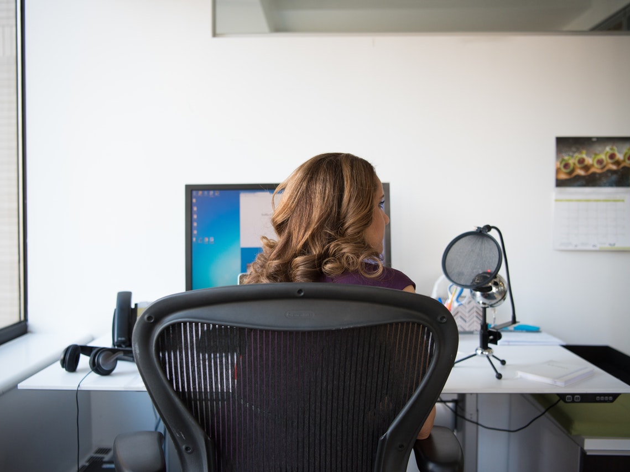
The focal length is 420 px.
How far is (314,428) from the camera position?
646 mm

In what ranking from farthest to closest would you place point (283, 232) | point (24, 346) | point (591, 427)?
point (24, 346) > point (591, 427) > point (283, 232)

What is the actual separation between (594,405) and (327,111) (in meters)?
1.50

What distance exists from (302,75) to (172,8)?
642 millimetres

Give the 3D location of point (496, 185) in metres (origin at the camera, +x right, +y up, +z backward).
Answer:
(0.80, 0.22, -1.87)

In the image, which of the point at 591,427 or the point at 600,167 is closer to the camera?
the point at 591,427

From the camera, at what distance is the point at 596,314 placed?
1.89 m

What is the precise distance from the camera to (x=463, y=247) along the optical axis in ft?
4.72

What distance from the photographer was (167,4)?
1.82 metres

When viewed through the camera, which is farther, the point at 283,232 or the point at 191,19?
the point at 191,19

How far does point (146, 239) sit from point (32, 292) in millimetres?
573

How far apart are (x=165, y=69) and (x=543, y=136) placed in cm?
169

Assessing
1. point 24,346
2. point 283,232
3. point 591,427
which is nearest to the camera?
point 283,232

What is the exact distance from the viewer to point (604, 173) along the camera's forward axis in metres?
1.85

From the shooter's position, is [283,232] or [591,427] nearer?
[283,232]

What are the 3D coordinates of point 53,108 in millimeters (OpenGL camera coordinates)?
(-1162, 569, -1836)

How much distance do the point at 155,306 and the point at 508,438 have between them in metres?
1.92

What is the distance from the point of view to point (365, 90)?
1.84 m

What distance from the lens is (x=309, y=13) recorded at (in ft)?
6.09

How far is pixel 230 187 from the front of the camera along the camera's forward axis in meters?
1.63

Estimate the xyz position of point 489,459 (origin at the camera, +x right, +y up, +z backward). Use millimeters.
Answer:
(792, -1016, -1922)

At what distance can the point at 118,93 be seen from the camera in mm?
1841

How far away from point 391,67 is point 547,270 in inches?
44.5
